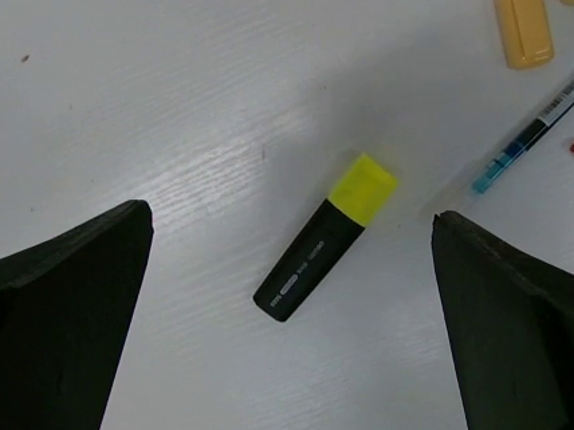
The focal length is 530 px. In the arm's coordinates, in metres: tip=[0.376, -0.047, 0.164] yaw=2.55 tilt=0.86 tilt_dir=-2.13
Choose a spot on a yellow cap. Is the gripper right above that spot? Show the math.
Yellow cap: pixel (361, 192)
Going straight down, the gripper lands at: (310, 182)
Error right in the image ≈ 0.028 m
Error up in the image ≈ -0.004 m
Image right, in the arm's axes = (cos(yaw), sin(yaw)) = (cos(2.55), sin(2.55)) = (-0.830, 0.558)
Image up, in the arm's axes = (-sin(yaw), cos(yaw)) = (-0.558, -0.830)
Move = error right × image right + error up × image up = 0.028 × (-0.830, 0.558) + (-0.004) × (-0.558, -0.830) = (-0.021, 0.019) m
Goal = tip + move = (0.376, -0.047) + (-0.021, 0.019) = (0.355, -0.028) m
Length of the move = √((-0.021)² + 0.019²) = 0.028 m
Lined up (within 0.02 m)? 0.028 ≥ 0.02, so no
